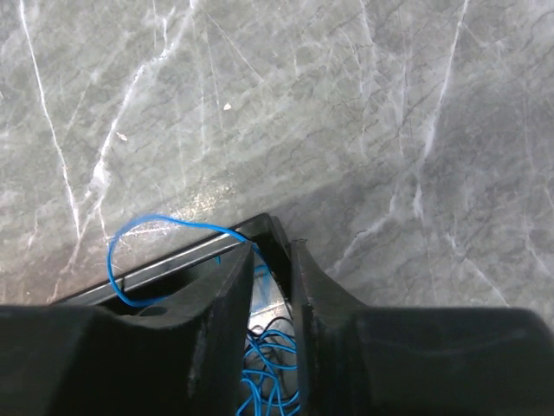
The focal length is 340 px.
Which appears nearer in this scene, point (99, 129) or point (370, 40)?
point (370, 40)

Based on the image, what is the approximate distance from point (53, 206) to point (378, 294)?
239mm

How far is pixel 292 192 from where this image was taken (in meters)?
0.226

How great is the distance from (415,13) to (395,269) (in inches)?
6.32

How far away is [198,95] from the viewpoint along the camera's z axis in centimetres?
22.5

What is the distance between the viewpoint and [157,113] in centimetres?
22.9

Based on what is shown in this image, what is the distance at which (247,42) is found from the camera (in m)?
0.218

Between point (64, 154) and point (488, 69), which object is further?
point (64, 154)

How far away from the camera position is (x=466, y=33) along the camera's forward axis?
0.670 feet

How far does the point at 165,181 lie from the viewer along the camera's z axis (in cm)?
23.4

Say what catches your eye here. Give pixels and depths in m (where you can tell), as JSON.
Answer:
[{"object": "blue cable", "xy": [160, 217]}, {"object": "black bin", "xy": [173, 260], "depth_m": 0.197}]

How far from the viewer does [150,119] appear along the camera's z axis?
0.755 ft

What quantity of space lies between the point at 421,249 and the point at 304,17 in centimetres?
16.6

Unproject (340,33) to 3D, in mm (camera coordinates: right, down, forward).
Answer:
(36, -108, 212)

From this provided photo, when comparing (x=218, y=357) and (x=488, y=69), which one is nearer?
(x=218, y=357)

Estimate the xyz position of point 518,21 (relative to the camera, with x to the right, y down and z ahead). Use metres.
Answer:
(0.140, -0.110, 0.201)

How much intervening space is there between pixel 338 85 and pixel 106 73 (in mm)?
157

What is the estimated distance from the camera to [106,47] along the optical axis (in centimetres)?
22.8
